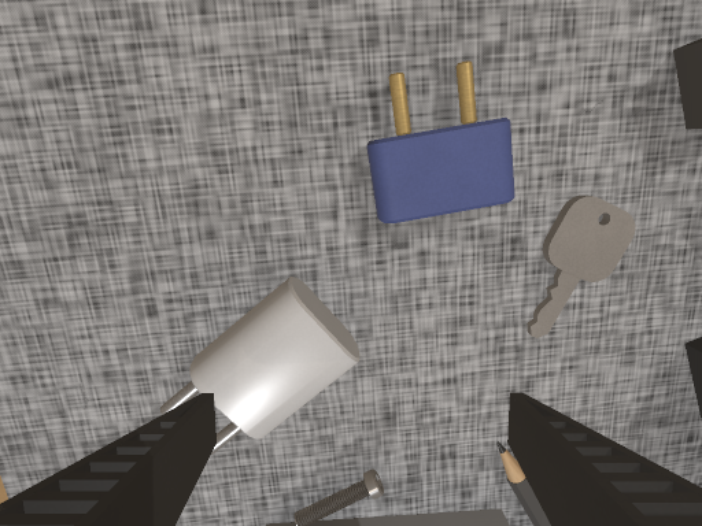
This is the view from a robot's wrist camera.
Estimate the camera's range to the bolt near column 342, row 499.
15.2cm
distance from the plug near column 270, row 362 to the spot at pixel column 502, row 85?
10.6cm
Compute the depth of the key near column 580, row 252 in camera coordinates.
13.7cm
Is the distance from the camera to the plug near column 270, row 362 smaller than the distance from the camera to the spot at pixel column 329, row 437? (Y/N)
Y
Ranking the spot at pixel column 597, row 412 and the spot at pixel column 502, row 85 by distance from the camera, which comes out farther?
the spot at pixel column 597, row 412
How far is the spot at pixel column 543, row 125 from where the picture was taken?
12.9cm
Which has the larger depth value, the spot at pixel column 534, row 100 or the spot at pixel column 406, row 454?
the spot at pixel column 406, row 454
